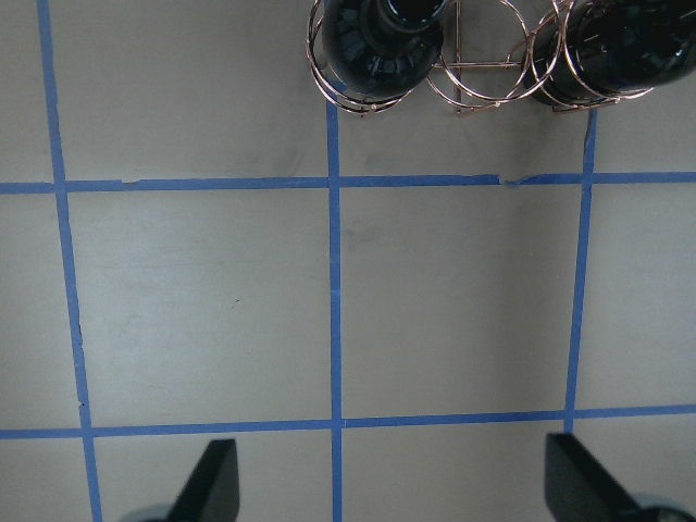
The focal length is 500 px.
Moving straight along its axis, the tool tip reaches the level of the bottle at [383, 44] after 12 centimetres.
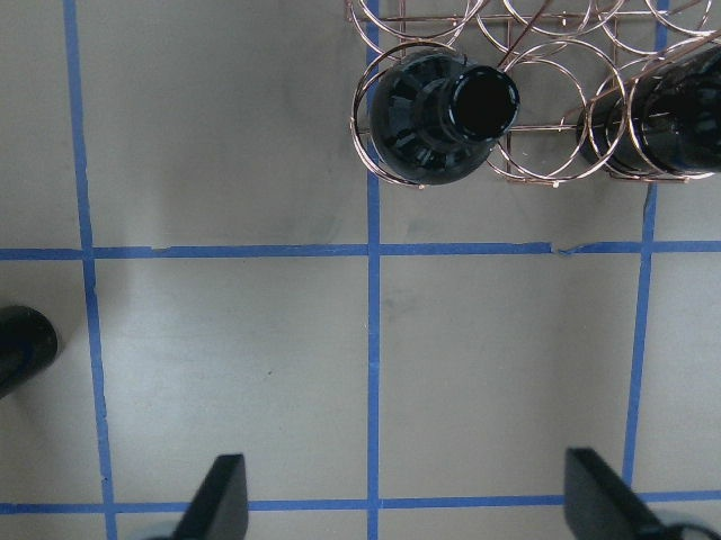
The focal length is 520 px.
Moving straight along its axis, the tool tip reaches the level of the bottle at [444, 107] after 4 centimetres.
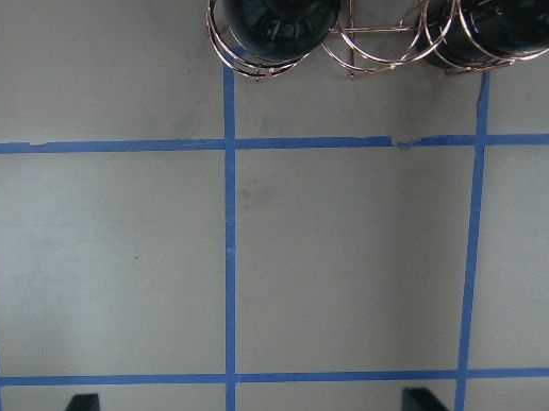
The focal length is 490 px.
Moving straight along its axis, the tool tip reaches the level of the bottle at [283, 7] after 12 centimetres.
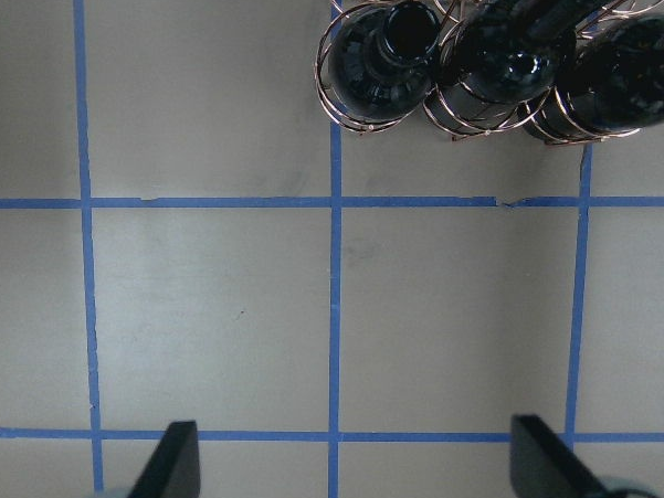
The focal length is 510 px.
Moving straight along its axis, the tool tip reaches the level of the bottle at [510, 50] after 16 centimetres.
